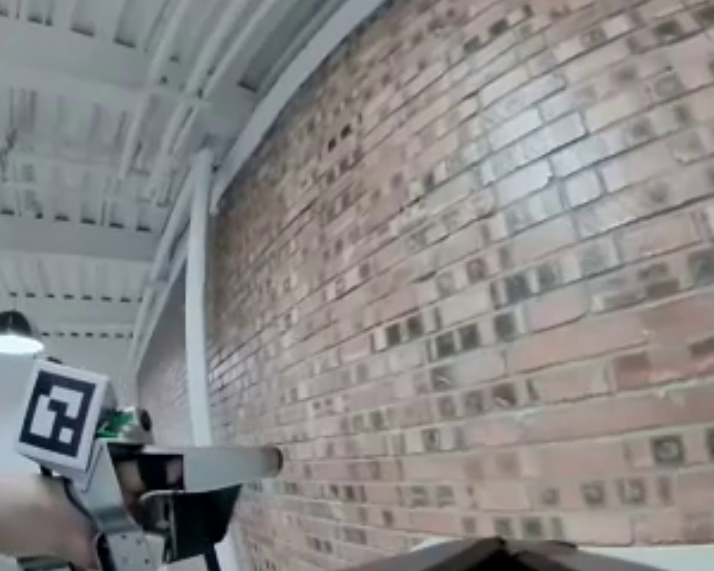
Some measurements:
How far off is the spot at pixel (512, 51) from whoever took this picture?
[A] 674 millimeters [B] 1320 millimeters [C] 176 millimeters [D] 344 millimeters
A

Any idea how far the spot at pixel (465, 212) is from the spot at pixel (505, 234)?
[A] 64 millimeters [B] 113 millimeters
B

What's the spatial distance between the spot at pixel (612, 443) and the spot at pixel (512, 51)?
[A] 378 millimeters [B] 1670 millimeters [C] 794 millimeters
C

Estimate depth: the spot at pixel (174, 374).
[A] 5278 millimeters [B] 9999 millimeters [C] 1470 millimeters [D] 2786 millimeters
D

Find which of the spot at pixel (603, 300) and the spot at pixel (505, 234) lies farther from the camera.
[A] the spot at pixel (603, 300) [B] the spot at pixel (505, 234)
B

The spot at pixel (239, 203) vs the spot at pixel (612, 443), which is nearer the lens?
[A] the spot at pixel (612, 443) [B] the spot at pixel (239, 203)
A

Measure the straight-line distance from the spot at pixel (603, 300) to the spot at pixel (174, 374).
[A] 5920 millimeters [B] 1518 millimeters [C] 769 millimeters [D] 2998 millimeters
D

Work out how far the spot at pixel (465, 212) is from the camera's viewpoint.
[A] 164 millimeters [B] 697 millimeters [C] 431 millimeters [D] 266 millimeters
B

